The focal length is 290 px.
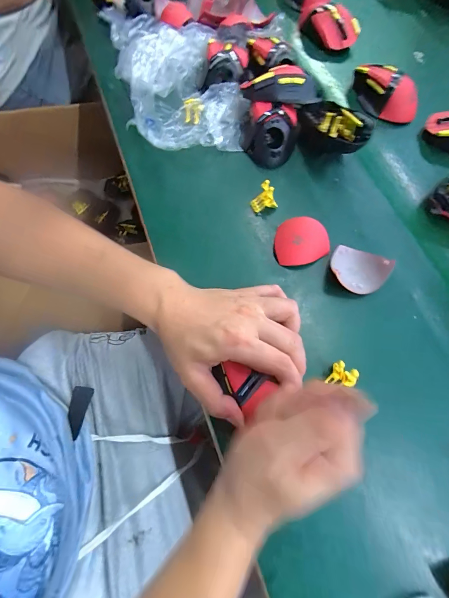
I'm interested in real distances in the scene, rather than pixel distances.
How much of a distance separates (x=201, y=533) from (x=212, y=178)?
1.205 ft

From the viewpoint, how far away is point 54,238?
29.6 centimetres

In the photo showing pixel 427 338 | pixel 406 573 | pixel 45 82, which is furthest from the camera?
pixel 45 82

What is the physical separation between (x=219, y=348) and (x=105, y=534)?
27.7 centimetres

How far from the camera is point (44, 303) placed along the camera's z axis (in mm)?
522

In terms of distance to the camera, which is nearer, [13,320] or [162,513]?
[162,513]

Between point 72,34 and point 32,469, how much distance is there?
0.808 metres

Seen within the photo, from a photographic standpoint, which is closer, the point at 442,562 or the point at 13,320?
the point at 442,562

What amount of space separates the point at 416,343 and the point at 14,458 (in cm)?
41.0

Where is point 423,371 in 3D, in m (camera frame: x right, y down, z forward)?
(0.207, 0.075, 0.304)

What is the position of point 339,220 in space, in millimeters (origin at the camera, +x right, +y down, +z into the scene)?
(147, -101, 367)

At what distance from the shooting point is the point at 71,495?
31.2 centimetres

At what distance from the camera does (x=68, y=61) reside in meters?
0.651

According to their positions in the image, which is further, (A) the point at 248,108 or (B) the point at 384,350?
(A) the point at 248,108

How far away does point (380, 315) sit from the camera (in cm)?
32.0

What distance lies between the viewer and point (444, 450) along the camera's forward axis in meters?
0.283

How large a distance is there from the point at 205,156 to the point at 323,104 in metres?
0.175

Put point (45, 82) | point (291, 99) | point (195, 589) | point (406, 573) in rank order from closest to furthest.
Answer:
point (195, 589) → point (406, 573) → point (291, 99) → point (45, 82)

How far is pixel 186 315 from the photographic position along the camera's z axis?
0.260 m

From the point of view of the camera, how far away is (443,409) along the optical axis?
29.3 cm

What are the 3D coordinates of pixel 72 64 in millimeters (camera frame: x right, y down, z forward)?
(-344, -532, 652)

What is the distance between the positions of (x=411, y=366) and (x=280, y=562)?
0.218m

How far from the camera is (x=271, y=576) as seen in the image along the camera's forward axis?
245 mm
